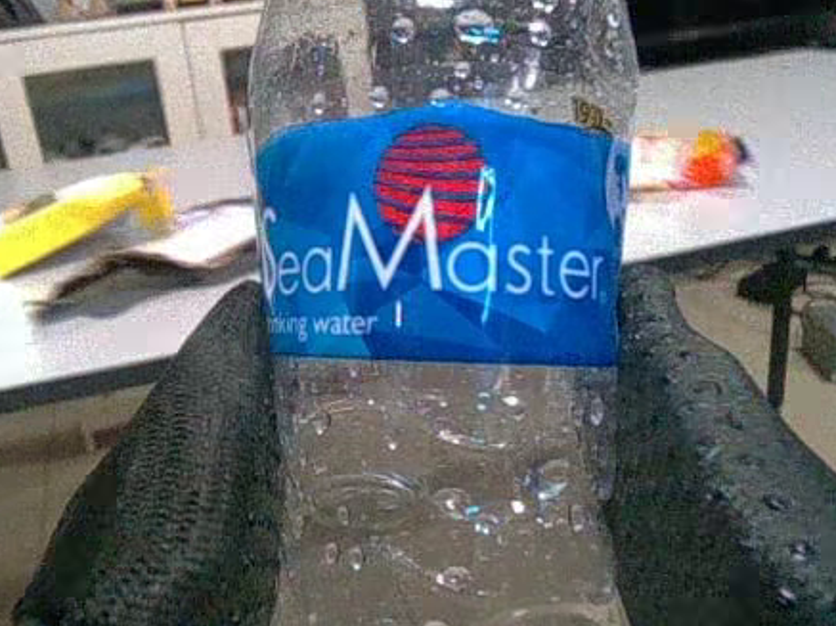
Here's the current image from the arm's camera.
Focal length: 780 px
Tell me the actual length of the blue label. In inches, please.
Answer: roughly 1.6 inches
